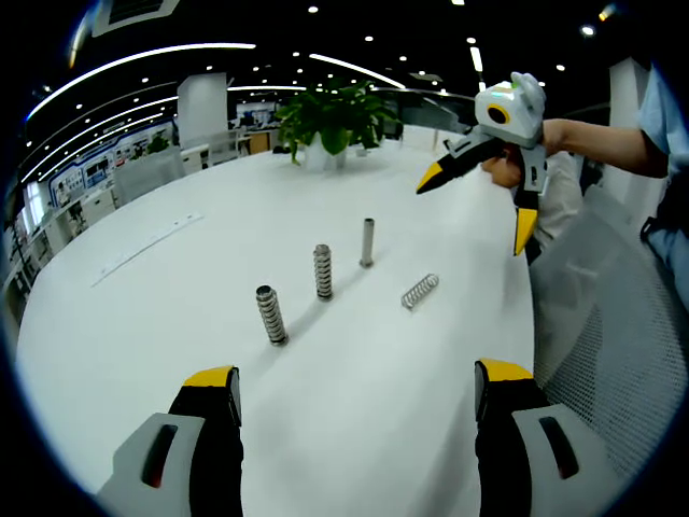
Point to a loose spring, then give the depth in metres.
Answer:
(419, 292), 0.230 metres

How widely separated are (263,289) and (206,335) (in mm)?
97

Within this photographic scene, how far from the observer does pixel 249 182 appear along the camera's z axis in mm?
579

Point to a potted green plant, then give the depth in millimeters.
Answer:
(331, 120), 534 millimeters

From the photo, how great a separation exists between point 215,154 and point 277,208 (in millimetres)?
2685

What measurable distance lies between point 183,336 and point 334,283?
175 mm

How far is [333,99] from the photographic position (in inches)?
19.97

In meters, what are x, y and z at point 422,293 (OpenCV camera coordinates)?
(0.072, 0.034, 0.232)

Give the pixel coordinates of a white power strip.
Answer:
[145, 246]

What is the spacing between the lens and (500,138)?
20.9 centimetres

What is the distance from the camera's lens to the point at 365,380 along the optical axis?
6.27 inches

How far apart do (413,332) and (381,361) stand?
44mm

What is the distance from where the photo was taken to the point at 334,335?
7.67 inches

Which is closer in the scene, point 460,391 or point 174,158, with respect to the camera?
point 460,391

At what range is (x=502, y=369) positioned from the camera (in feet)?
0.269

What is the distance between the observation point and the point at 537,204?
6.82 inches

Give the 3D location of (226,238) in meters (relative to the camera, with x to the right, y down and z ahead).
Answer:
(-0.203, -0.035, 0.324)

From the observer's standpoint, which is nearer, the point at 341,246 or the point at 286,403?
the point at 286,403

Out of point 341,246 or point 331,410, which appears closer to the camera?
point 331,410

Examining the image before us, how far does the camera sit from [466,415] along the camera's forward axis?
0.129 metres
